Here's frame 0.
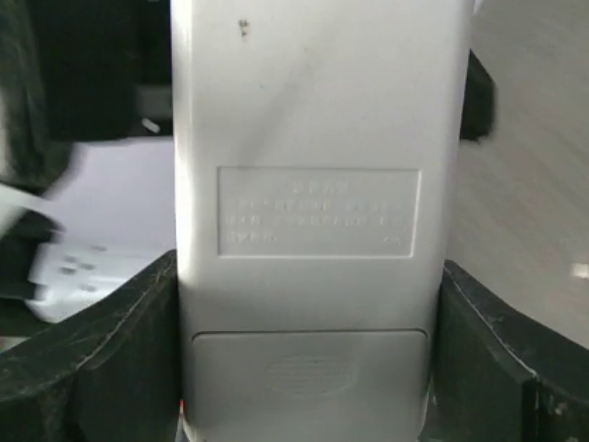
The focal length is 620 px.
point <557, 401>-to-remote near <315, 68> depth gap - 4.2 cm
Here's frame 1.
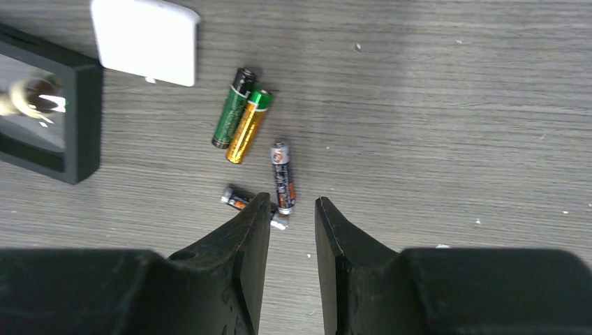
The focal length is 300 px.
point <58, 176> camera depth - 16.8 cm
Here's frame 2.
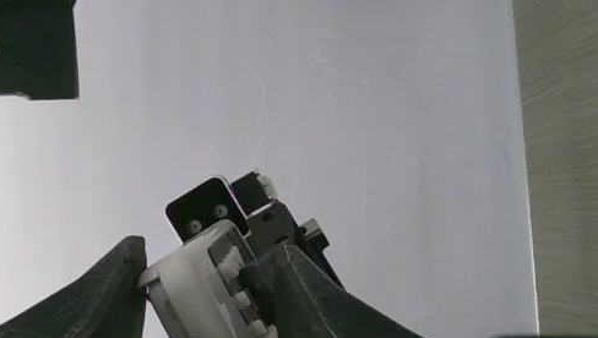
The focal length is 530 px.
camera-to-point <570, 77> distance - 57.5 cm
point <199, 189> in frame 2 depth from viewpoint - 31.4 cm
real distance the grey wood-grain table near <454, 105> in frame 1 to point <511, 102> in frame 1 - 2.6 cm
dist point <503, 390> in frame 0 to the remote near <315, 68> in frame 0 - 6.0 cm
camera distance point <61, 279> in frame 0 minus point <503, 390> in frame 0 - 40.9 cm
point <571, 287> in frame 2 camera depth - 57.7 cm
